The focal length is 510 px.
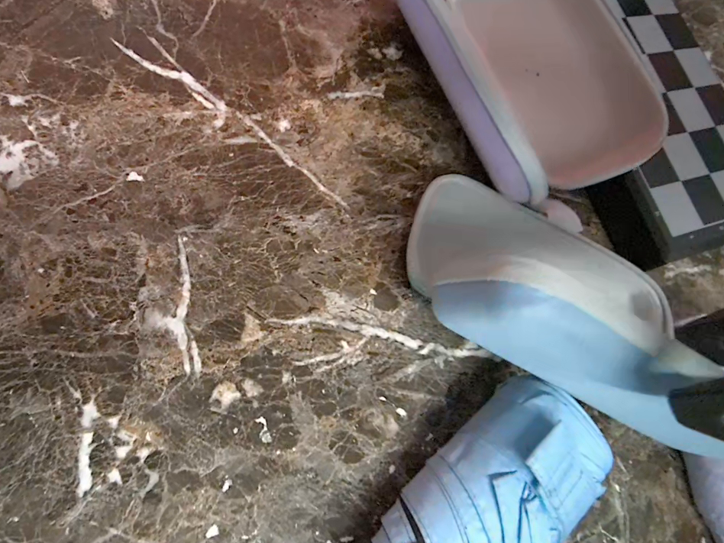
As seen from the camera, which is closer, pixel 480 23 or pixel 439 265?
pixel 439 265

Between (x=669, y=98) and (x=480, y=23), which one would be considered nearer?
(x=480, y=23)

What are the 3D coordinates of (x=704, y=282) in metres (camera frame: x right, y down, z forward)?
(0.239, 0.008, 0.453)

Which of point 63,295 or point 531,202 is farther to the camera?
point 531,202

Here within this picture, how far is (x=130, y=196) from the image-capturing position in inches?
10.30

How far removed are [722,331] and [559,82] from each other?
217 millimetres

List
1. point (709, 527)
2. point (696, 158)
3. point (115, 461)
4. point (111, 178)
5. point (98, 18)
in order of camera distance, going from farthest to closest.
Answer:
point (696, 158) > point (709, 527) > point (98, 18) > point (111, 178) > point (115, 461)

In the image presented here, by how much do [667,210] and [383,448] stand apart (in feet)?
0.847

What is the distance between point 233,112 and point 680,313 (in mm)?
340

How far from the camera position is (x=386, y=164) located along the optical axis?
0.352m

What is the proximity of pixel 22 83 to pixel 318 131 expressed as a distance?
0.179m

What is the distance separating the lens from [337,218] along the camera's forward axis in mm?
321

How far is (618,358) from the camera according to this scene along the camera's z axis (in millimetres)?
254

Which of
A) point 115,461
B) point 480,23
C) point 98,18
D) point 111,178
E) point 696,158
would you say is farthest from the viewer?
point 696,158

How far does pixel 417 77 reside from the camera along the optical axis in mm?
390

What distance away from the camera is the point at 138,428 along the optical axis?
22.9 centimetres

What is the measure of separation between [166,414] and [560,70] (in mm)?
343

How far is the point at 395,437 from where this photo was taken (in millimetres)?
294

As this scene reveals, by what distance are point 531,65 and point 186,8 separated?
0.246m

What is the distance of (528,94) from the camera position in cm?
40.6

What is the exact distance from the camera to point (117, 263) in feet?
0.810

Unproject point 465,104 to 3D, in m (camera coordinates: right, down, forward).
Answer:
(0.056, -0.092, 0.330)

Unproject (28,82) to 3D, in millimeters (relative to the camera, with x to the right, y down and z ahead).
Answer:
(-185, -100, 253)
